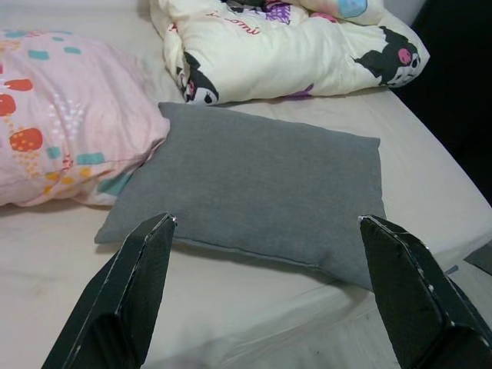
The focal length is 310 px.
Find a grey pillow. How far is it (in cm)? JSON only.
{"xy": [257, 186], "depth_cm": 42.1}
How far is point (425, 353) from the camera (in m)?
0.072
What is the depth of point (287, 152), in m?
0.457
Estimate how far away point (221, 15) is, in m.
0.675
